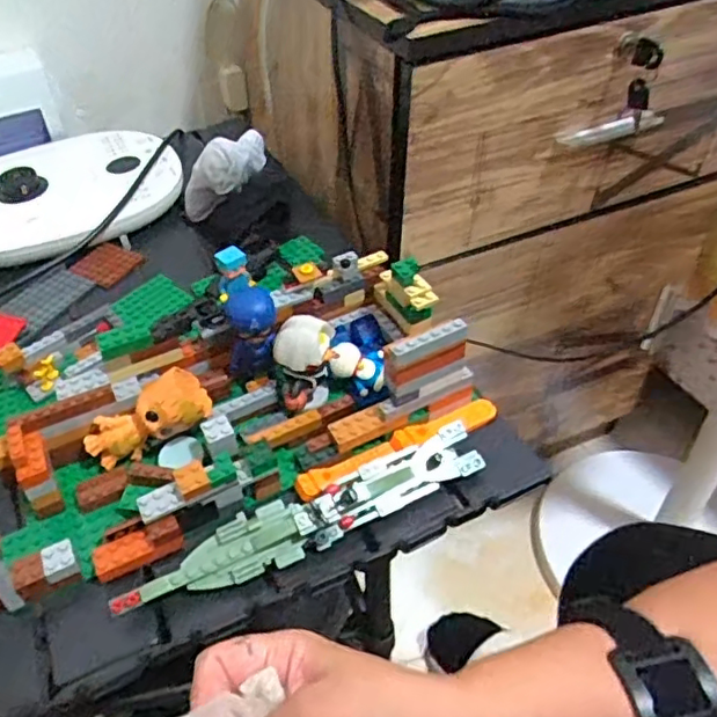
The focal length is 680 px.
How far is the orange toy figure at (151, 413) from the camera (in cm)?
41.8
